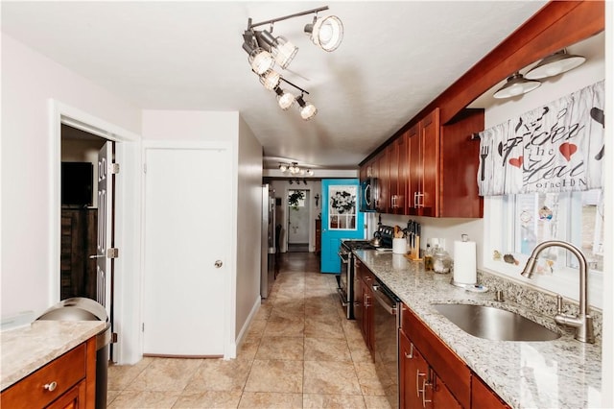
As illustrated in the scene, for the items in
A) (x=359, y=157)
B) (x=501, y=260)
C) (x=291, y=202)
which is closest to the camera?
(x=501, y=260)

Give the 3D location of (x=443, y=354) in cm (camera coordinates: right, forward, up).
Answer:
(61, 124, -67)

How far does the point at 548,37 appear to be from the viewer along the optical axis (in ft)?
3.94

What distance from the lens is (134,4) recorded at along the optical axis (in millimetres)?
1229

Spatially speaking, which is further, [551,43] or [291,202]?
[291,202]

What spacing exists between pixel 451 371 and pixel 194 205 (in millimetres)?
2382

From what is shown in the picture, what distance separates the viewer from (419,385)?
1452 mm

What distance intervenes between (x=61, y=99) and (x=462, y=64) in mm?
2591

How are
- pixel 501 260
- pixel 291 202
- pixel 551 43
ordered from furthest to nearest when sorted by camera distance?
1. pixel 291 202
2. pixel 501 260
3. pixel 551 43

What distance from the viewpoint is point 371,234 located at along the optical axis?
612cm

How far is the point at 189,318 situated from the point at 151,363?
0.50 metres

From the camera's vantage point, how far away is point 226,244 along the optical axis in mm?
2682

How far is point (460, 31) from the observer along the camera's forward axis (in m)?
1.39

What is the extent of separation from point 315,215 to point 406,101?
7.18 m

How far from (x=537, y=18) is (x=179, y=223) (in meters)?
2.88

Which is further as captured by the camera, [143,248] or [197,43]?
[143,248]

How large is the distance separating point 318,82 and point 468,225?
167 centimetres

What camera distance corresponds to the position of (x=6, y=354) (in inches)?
40.4

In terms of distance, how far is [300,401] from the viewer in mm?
2094

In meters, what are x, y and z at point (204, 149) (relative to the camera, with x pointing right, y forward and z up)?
(-0.99, 2.67, 0.54)

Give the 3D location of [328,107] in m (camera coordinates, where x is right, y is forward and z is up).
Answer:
(0.19, 2.46, 0.87)

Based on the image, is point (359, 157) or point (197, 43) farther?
point (359, 157)

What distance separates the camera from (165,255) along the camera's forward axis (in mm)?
2670
